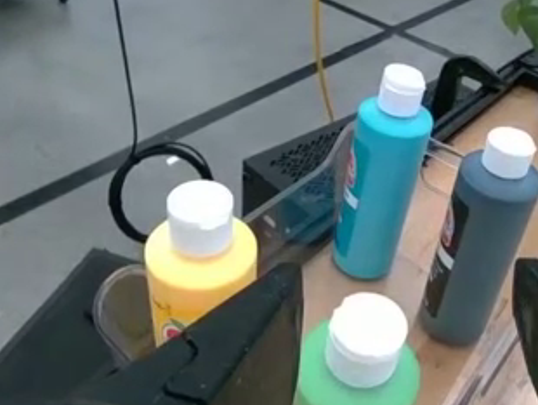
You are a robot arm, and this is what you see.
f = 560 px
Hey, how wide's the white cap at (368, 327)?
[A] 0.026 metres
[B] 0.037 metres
[A] 0.026 metres

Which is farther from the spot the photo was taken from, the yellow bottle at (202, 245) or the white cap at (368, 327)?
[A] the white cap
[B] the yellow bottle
[B] the yellow bottle

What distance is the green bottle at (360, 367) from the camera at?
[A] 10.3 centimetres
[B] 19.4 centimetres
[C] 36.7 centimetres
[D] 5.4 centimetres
[B] 19.4 centimetres

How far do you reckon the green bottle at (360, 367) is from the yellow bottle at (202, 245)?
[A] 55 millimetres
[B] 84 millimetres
[B] 84 millimetres

